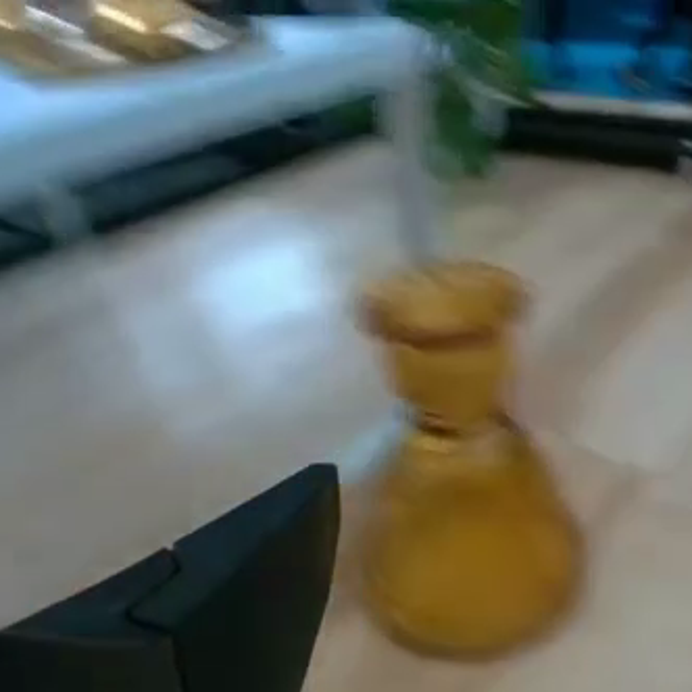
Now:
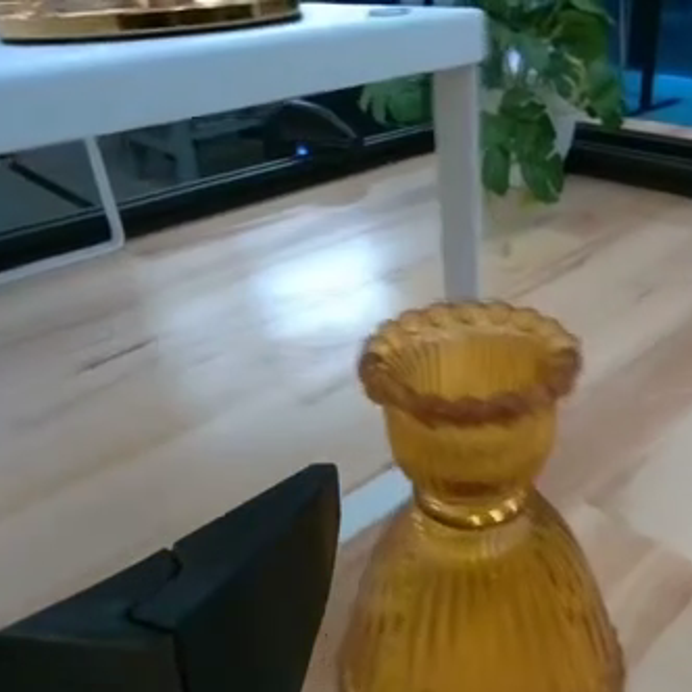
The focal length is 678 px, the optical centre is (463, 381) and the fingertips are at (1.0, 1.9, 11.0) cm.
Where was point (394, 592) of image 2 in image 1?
[403, 500]
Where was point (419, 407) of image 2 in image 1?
[417, 339]
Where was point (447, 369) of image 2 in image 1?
[433, 311]
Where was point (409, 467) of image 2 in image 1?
[410, 394]
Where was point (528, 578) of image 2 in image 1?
[505, 482]
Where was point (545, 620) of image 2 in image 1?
[520, 515]
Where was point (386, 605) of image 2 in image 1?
[398, 511]
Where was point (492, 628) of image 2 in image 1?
[482, 520]
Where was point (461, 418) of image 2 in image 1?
[449, 344]
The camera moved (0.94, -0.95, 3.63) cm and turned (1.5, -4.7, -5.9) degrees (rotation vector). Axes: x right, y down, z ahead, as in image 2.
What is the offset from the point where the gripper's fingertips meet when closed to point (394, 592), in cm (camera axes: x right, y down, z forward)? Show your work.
In image 1: (403, 500)
Lens distortion: small
Without the rotation = (403, 500) rotated by (-1.5, 4.7, 5.9) degrees = (446, 514)
Disparity in y = 514 - 592 = -78 px
Pixels from centre = 514 - 381 = 133 px
Depth = (focal length · move down - pixels from centre · move ahead) / disparity = (678 · (-0.95) - 133 · 3.63) / (-78) = (-644.1 - 482.79) / (-78) = -1126.89 / (-78) = 14.4 cm
Right of the camera = (x - centre x) · depth / focal length = (394 - 463) · 14.4 / 678 = -1.5 cm
Down from the camera = (y - centre y) · depth / focal length = (592 - 381) · 14.4 / 678 = 4.5 cm
From the fingertips = (right, down, depth) - fingertips = (-1.5, 4.5, 14.4) - (1.0, 1.9, 11.0) = (-2.5, 2.6, 3.4) cm
Would closing now pinch that exact spot? no
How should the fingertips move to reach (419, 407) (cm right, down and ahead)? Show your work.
In image 1: (417, 339)
Lens distortion: small
Without the rotation = (417, 339) rotated by (-1.5, 4.7, 5.9) degrees = (476, 355)
Disparity in x = 476 - 419 = 57 px
Pixels from centre = 476 - 463 = 13 px
Depth = (focal length · move right - pixels from centre · move ahead) / disparity = (678 · 0.94 - 13 · 3.63) / 57 = (637.32 - 47.19) / 57 = 590.13 / 57 = 10.4 cm
Right of the camera = (x - centre x) · depth / focal length = (419 - 463) · 10.4 / 678 = -0.7 cm
Down from the camera = (y - centre y) · depth / focal length = (407 - 381) · 10.4 / 678 = 0.4 cm
From the fingertips = (right, down, depth) - fingertips = (-0.7, 0.4, 10.4) - (1.0, 1.9, 11.0) = (-1.7, -1.5, -0.6) cm
Would closing now pinch that exact spot? maybe
